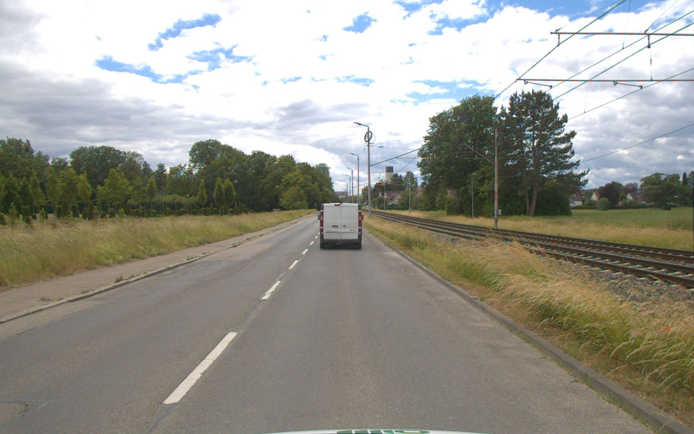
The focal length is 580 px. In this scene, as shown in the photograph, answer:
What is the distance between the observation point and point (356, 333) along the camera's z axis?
7742 millimetres

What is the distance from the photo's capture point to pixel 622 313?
562 cm

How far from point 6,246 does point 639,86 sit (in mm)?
21095

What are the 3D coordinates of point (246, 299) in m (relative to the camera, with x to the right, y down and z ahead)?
(-1.97, 1.52, 10.83)

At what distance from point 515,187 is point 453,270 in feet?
211

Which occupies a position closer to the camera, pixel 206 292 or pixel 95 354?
pixel 95 354

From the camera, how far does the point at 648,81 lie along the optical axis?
69.6 ft

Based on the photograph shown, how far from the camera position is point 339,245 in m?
24.6

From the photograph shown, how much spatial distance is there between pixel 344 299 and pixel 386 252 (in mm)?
12850

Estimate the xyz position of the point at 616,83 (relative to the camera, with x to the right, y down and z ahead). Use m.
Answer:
(9.53, -4.47, 21.05)

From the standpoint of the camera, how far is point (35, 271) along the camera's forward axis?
13799mm

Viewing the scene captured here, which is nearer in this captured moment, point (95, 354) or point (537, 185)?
point (95, 354)

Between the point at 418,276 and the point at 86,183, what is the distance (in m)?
49.4

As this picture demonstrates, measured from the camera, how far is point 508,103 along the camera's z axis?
77590 millimetres

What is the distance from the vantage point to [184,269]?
17.6 meters

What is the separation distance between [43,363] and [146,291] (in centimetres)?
625

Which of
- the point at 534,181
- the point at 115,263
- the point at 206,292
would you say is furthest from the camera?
the point at 534,181

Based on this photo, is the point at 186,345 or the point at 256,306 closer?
the point at 186,345

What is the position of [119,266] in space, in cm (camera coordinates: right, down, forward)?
(-708, 152, 1771)

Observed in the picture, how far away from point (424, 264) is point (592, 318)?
10.5 metres

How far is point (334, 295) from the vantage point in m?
11.3

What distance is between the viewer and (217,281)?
552 inches

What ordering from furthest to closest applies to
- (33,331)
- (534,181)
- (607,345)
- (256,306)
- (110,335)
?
(534,181) → (256,306) → (33,331) → (110,335) → (607,345)
